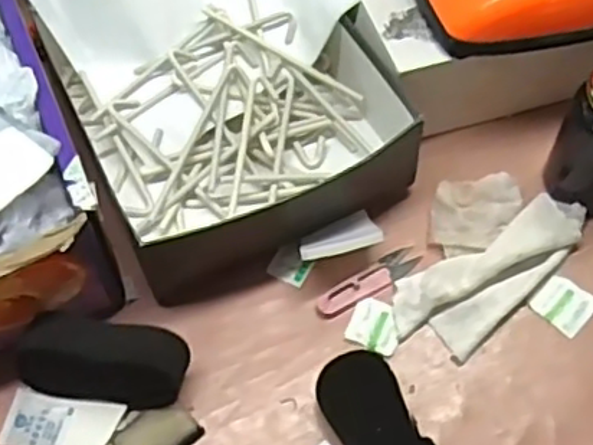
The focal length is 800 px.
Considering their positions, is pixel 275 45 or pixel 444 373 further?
pixel 275 45

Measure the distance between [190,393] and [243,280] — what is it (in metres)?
0.11

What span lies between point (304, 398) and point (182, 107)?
286 millimetres

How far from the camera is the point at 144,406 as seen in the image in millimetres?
634

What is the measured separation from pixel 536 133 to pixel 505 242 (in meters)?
0.16

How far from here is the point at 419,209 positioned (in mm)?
736

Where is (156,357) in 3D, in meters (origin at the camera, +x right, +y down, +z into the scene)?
(-0.109, 0.105, 0.631)

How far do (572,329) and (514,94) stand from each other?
244 mm

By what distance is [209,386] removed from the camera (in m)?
0.65

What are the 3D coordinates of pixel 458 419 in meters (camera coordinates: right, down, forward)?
(0.126, 0.153, 0.632)

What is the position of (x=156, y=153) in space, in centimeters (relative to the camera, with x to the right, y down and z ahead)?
(-12.9, -6.3, 73.4)

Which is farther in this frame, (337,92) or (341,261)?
(337,92)

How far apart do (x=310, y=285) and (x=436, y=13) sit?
0.26 meters

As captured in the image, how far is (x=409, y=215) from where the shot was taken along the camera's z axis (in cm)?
73.4

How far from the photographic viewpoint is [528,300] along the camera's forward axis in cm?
68.0

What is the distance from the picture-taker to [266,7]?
0.77 metres

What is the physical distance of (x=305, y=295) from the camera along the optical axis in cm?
68.6

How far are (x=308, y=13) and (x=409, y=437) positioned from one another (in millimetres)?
400

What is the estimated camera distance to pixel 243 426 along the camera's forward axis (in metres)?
0.63

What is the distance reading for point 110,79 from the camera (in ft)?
2.51

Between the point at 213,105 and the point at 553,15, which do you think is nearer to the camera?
the point at 553,15
